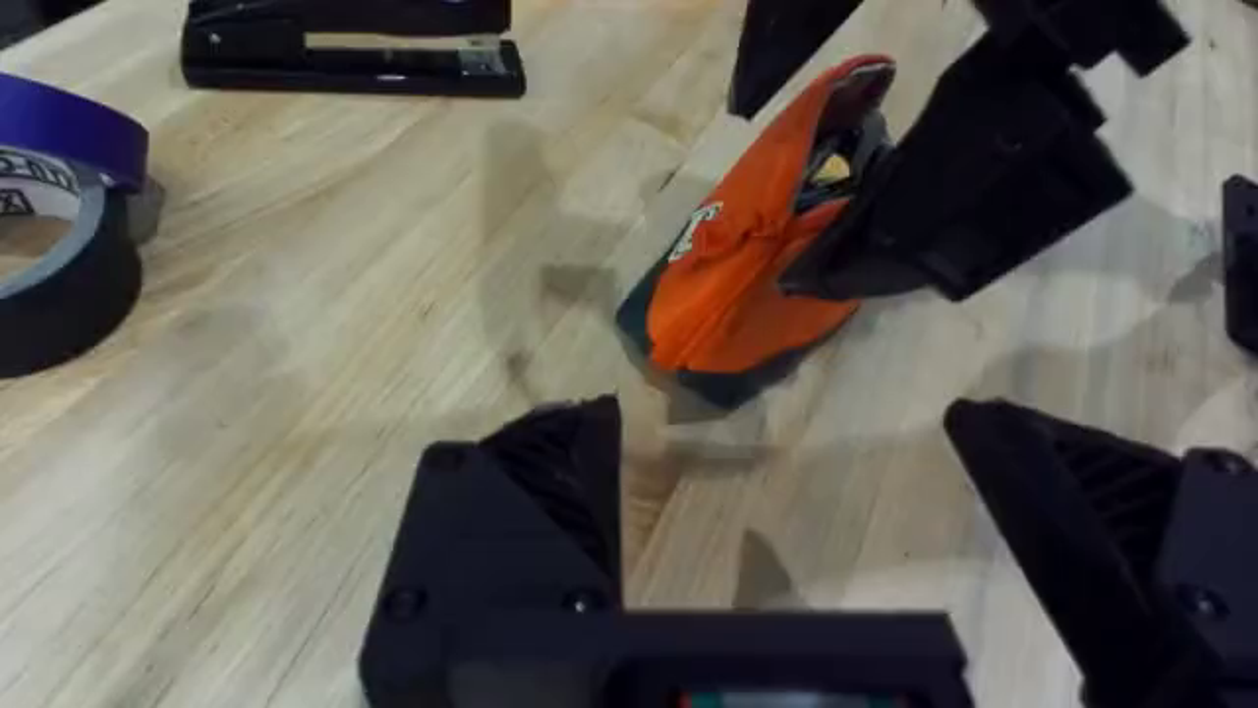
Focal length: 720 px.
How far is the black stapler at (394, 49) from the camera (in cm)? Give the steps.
Actual size: about 18.0 cm
Opposite edges: (181, 49), (515, 49)
Size in the image = 515 - 181 = 334 px
Distance from the camera = focal length * actual size / size in the image = 720 * 18.0 / 334 = 38.8 cm
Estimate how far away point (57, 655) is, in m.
0.243
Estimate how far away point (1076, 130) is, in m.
0.203
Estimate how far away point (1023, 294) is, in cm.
46.5
